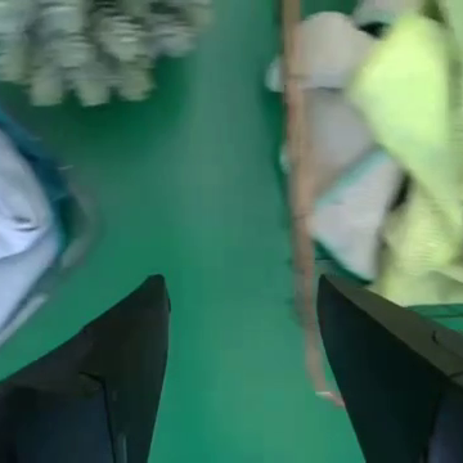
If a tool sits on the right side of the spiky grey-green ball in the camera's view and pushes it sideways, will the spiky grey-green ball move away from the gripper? Yes.
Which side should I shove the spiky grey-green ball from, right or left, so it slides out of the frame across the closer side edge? Right.
